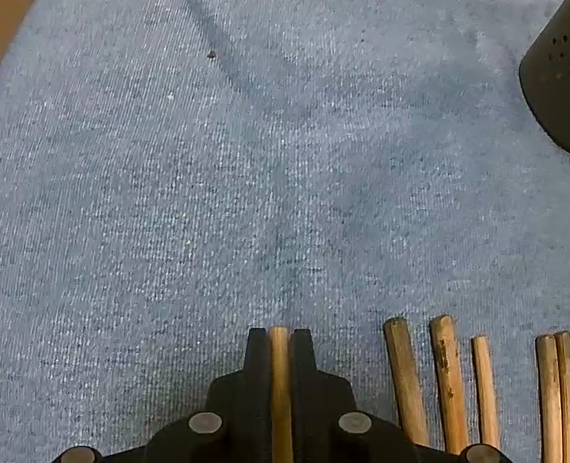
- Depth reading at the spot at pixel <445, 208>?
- 0.148 m
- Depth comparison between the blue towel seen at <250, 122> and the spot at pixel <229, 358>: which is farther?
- the blue towel seen at <250, 122>
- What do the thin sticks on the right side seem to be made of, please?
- They seem to be made of wood.
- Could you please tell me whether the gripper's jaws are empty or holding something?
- Holding a thin stick
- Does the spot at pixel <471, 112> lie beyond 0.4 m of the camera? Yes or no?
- no
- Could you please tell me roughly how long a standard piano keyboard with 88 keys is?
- About 1.2 metres
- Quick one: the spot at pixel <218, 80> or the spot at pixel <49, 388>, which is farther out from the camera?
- the spot at pixel <218, 80>
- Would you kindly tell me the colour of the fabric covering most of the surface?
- Greyish blue
